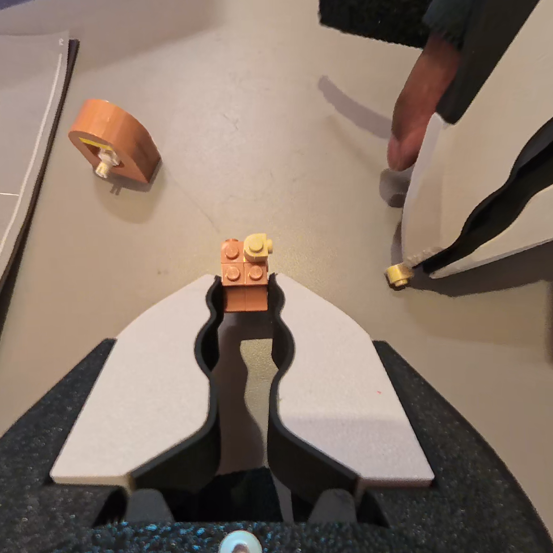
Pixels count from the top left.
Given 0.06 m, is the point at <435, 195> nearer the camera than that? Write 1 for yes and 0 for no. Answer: 0
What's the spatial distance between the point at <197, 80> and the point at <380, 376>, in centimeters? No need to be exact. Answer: Straight line: 18 cm.
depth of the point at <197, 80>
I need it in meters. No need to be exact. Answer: Close to 0.19 m.
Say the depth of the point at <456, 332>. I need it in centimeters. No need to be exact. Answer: The point at <456, 332> sits about 16 cm away.
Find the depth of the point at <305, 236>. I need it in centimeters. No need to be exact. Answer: I'd say 17 cm.
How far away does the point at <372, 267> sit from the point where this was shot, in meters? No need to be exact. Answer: Its depth is about 0.16 m.
